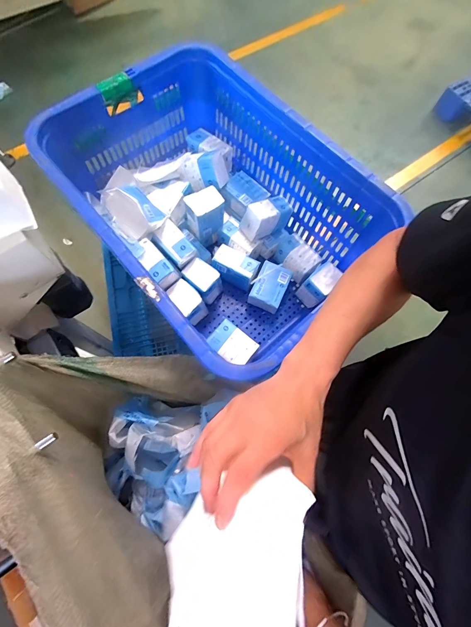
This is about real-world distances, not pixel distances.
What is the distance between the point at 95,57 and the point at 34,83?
1.410ft

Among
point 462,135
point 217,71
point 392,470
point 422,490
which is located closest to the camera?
point 422,490

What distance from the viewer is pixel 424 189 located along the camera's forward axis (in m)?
1.670

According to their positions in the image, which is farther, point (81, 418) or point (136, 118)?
point (136, 118)

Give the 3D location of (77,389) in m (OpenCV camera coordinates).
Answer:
(-0.275, 0.132, 0.529)

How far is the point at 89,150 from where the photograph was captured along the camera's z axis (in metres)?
0.750

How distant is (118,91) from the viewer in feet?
2.247

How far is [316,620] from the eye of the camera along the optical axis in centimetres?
39.0

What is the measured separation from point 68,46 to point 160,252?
2.076 metres

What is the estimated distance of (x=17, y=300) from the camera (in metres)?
0.532

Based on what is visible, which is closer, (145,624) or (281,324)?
(145,624)

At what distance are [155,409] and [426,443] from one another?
1.888 feet

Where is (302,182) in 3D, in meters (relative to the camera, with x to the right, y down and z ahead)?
(0.166, -0.328, 0.756)

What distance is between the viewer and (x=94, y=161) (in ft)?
2.524

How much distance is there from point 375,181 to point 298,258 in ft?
0.959

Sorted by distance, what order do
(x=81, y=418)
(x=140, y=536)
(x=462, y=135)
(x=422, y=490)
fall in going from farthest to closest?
(x=462, y=135)
(x=81, y=418)
(x=140, y=536)
(x=422, y=490)

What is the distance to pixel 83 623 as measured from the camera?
1.041 feet

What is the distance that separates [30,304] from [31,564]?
1.346 feet

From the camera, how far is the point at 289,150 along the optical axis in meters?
0.722

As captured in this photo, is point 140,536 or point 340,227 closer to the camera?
point 140,536

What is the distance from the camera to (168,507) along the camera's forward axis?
562mm

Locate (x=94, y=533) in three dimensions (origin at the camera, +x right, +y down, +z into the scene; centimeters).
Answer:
(-17.9, 28.0, 38.6)

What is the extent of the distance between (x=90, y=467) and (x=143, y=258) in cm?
44.9
